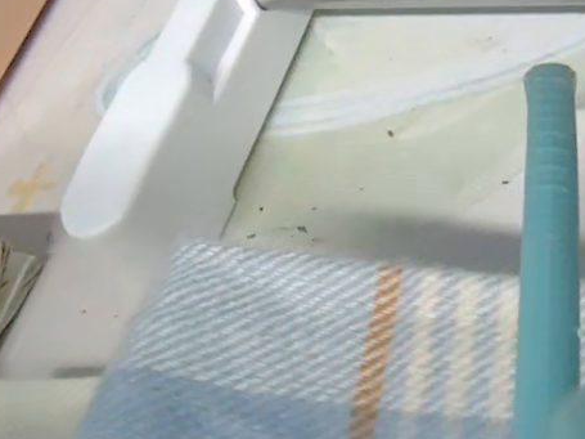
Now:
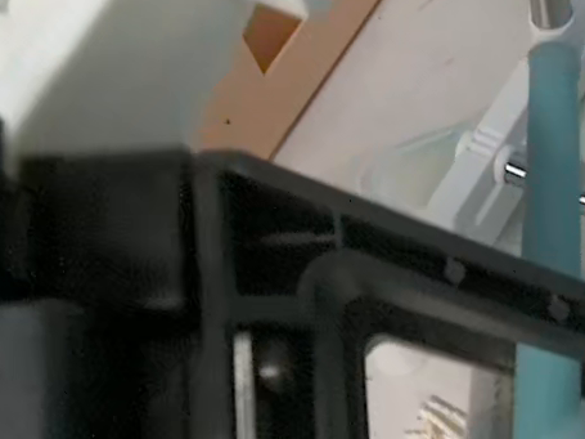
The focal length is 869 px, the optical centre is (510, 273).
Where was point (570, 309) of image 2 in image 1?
moved
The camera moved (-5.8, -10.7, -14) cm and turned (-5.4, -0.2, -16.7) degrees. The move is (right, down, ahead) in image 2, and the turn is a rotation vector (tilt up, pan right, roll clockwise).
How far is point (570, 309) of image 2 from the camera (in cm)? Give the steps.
Match in image 1: it moved, so can't triangulate
Estimated depth ≈ 13.6 cm
